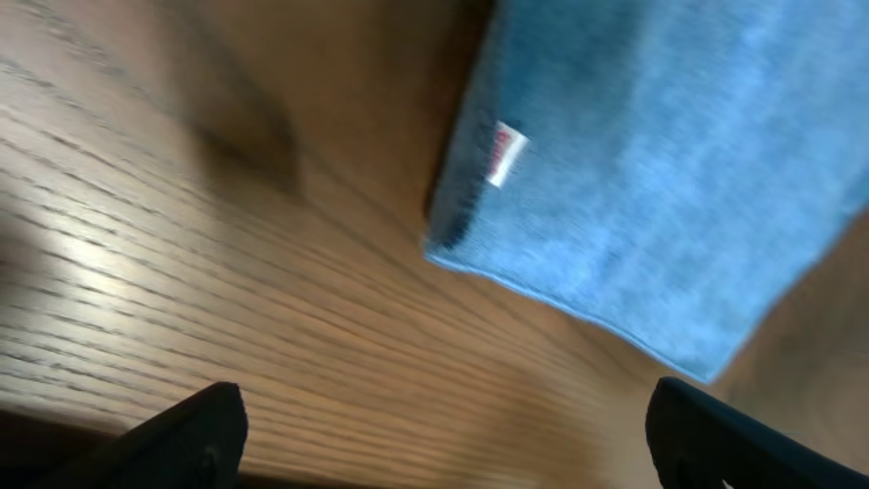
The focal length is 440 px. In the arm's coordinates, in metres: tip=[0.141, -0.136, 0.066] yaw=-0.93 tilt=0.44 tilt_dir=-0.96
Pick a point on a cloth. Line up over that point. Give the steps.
Cloth: at (680, 190)
Where the gripper would land: (343, 251)
Offset right in the picture ≈ 0.165 m
Offset up in the picture ≈ 0.002 m
Picture right, in the arm's axes = (cos(yaw), sin(yaw)) = (cos(-0.93), sin(-0.93)) = (0.598, -0.802)
Picture up, in the arm's axes = (-sin(yaw), cos(yaw)) = (0.802, 0.598)
Move = offset right × picture right + offset up × picture up = 0.165 × (0.598, -0.802) + 0.002 × (0.802, 0.598) = (0.100, -0.131) m
Goal = tip + move = (0.141, -0.136) + (0.100, -0.131) = (0.241, -0.267) m
Distance to move = √(0.100² + (-0.131)²) = 0.165 m
Lined up to begin with (within 0.02 m)? 0.165 ≥ 0.02, so no
